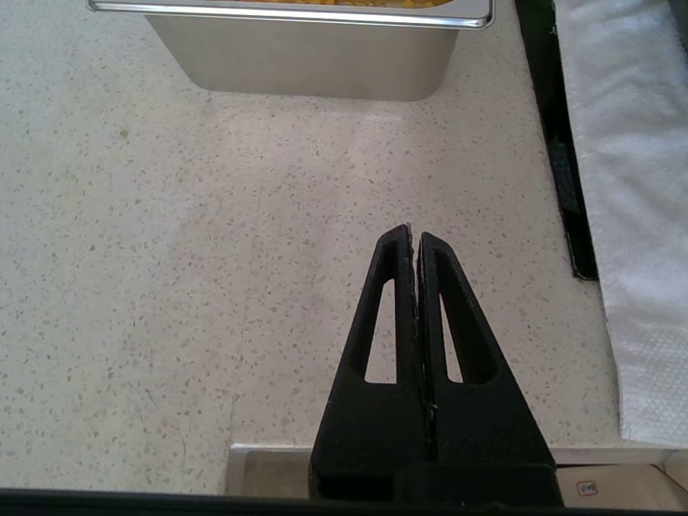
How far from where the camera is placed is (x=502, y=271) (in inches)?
11.89

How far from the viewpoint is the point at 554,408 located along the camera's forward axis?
262 mm

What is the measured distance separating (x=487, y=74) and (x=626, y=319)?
22.7 centimetres

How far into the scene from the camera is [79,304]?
0.311 metres

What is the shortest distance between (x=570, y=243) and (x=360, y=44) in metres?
0.193

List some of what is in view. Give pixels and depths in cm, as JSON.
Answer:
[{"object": "white towel", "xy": [686, 272], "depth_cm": 28.2}, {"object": "steel tray", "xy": [306, 49], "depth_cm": 32.3}]

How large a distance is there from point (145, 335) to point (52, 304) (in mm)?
71

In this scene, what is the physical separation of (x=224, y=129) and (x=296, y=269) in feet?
0.452

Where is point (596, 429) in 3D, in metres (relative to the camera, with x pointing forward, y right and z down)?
(0.256, 0.144, 0.098)

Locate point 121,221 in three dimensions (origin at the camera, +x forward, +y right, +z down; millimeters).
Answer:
(337, -158, -26)

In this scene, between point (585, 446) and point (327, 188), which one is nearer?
point (585, 446)

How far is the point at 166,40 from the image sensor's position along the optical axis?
33.2 centimetres

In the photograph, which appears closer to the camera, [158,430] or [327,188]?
[158,430]

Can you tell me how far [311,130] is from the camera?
1.200 ft

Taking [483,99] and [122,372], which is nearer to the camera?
[122,372]

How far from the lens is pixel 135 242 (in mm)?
329

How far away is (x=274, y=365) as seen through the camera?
0.285 m

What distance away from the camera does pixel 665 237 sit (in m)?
0.293
